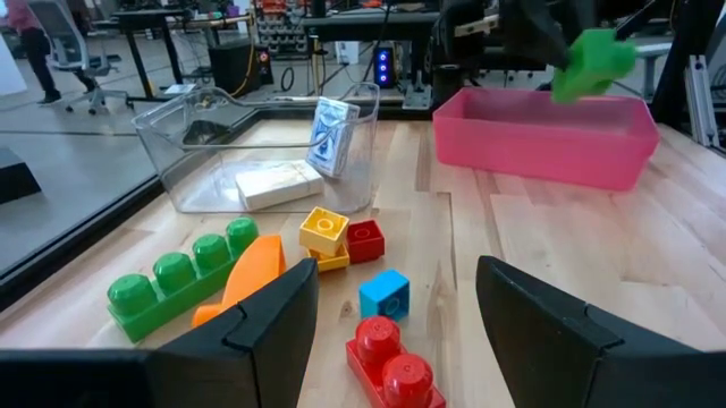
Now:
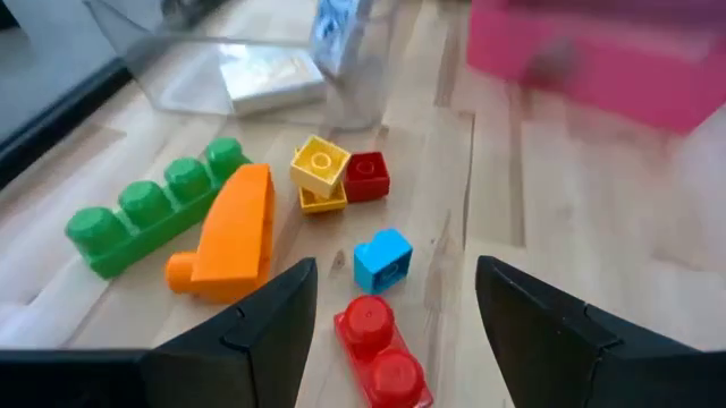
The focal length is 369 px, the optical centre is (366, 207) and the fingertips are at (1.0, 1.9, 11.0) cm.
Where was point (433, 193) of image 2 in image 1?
[423, 251]
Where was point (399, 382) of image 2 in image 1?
[410, 375]
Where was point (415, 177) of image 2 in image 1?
[406, 241]
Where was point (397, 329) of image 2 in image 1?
[404, 348]
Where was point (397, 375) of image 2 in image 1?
[407, 370]
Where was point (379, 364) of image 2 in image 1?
[389, 367]
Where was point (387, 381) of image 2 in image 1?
[398, 376]
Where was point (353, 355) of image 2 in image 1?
[365, 370]
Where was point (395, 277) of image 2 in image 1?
[397, 313]
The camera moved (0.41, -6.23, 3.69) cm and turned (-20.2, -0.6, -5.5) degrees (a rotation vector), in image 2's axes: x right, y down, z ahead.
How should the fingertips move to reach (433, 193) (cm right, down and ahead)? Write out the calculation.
Same point in image 1: (423, 251)
Lens distortion: small
Corrected for the turn = (423, 251) rotated by (20.2, 0.6, 5.5) degrees = (430, 125)
Parallax in y = 125 − 193 = -68 px
Pixels from centre = 125 − 207 = -82 px
Depth = (focal length × move down − pixels from centre × move ahead) / parallax = (369 × (-6.23) − (-82) × 3.69) / (-68) = (-2298.87 − (-302.58)) / (-68) = -1996.29 / (-68) = 29.4 cm
Right of the camera = (x − centre x) × depth / focal length = (433 − 366) × 29.4 / 369 = 5.3 cm
Down from the camera = (y − centre y) × depth / focal length = (193 − 207) × 29.4 / 369 = -1.1 cm
From the fingertips = (right, down, depth) − fingertips = (5.3, -1.1, 29.4) − (1.0, 1.9, 11.0) = (4.3, -3.0, 18.4) cm
Is that point where the fingertips would close? no
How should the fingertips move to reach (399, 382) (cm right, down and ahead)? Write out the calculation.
Same point in image 1: (410, 375)
Lens distortion: small
Corrected for the turn = (410, 375) rotated by (20.2, 0.6, 5.5) degrees = (401, 238)
Parallax in y = 238 − 382 = -144 px
Pixels from centre = 238 − 207 = 31 px
Depth = (focal length × move down − pixels from centre × move ahead) / parallax = (369 × (-6.23) − 31 × 3.69) / (-144) = (-2298.87 − 114.39) / (-144) = -2413.26 / (-144) = 16.8 cm
Right of the camera = (x − centre x) × depth / focal length = (399 − 366) × 16.8 / 369 = 1.5 cm
Down from the camera = (y − centre y) × depth / focal length = (382 − 207) × 16.8 / 369 = 8.0 cm
From the fingertips = (right, down, depth) − fingertips = (1.5, 8.0, 16.8) − (1.0, 1.9, 11.0) = (0.5, 6.1, 5.8) cm
Is that point where the fingertips would close? no
